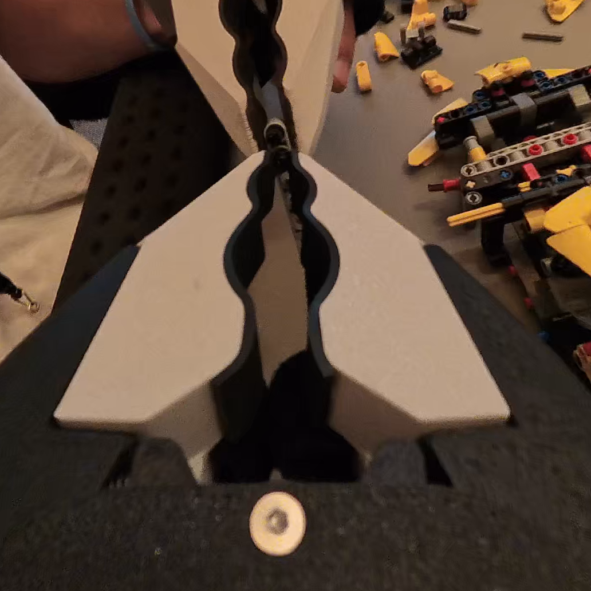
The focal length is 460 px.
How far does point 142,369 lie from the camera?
0.241 ft

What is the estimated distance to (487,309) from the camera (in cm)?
8.4

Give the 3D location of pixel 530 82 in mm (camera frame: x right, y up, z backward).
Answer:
(125, 114, -230)

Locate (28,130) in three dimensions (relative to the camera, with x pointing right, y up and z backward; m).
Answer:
(-0.183, 0.113, -0.293)

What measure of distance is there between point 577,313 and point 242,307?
16.3 cm

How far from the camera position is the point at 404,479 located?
0.062 m

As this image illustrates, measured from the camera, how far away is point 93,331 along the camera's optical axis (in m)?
0.079

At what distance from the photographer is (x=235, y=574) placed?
52 mm

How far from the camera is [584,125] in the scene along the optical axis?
8.77 inches

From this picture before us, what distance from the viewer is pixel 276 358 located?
24.5 centimetres

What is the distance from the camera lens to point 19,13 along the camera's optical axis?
0.331 meters

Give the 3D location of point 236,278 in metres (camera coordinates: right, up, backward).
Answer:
(-0.012, 0.004, -0.091)

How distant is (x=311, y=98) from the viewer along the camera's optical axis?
0.476 feet
